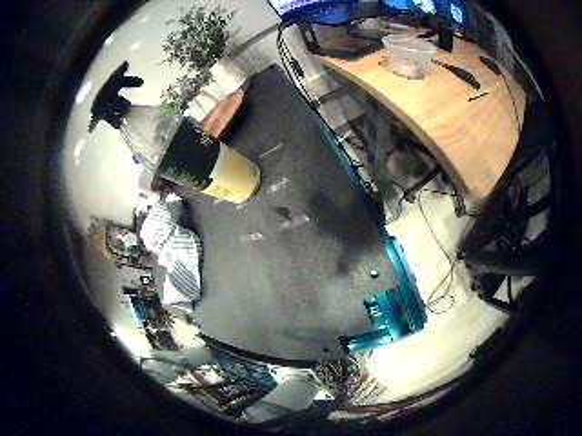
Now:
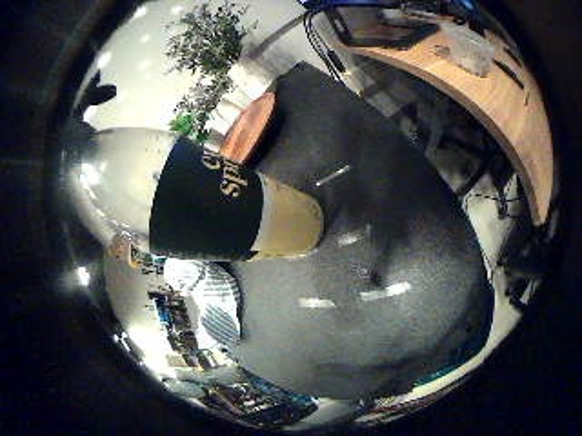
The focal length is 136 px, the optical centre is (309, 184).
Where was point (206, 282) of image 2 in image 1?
[175, 237]
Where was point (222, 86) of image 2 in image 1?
[204, 80]
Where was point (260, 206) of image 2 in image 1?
[218, 151]
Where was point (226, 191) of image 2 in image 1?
[202, 142]
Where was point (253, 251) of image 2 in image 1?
[210, 178]
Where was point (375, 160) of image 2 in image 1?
[297, 140]
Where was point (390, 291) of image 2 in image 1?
[296, 222]
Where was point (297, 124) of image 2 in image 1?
[257, 116]
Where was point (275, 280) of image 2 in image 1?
[227, 227]
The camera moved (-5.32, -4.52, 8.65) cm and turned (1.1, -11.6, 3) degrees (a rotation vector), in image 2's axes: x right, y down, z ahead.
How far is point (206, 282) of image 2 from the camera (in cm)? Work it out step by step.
Same point in image 1: (175, 237)
Lens distortion: too large to triangulate
Depth by eye ≈ 17.3 cm
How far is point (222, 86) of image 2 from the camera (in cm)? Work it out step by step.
Same point in image 1: (204, 80)
Lens distortion: too large to triangulate
Depth by eye ≈ 31.2 cm
